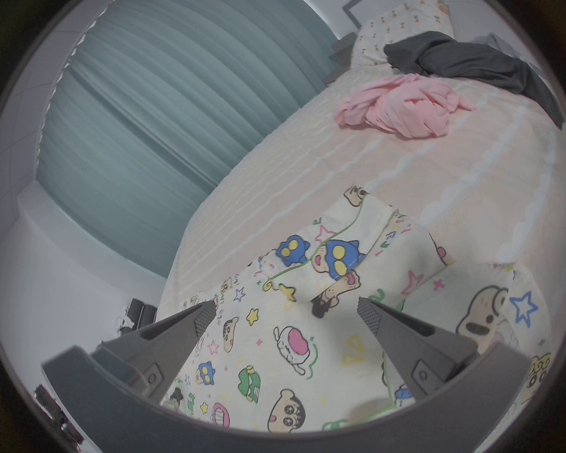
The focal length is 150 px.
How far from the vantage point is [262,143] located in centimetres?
85.6

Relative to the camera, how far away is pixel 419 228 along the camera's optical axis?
111 millimetres

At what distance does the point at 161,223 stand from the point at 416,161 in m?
1.893

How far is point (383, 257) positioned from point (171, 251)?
2076mm

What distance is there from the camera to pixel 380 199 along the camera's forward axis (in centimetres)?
15.6

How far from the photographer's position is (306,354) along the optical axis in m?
0.118

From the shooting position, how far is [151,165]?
1.011 m

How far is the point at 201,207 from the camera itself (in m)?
1.088

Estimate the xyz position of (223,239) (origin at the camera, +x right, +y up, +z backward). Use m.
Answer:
(-0.166, -0.035, -0.410)

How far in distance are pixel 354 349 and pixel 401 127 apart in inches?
10.68

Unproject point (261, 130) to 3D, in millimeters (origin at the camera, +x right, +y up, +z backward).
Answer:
(-174, 770, -1095)

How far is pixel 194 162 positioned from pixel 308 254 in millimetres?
1352

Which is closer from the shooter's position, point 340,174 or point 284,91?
point 340,174

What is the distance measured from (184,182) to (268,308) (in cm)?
141.8

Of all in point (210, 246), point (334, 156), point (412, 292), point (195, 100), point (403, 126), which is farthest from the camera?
point (195, 100)

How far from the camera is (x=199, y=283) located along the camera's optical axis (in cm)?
36.4

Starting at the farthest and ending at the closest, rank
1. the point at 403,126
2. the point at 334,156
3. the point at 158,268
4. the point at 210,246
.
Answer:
1. the point at 158,268
2. the point at 210,246
3. the point at 334,156
4. the point at 403,126

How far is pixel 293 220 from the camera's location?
24.5cm

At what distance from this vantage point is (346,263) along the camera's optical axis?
13.1 cm

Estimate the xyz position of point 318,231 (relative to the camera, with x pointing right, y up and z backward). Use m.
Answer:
(0.040, -0.006, -0.168)

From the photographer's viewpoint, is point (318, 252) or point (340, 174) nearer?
point (318, 252)

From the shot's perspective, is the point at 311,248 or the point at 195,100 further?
the point at 195,100

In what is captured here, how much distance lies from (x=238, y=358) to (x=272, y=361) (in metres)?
0.061
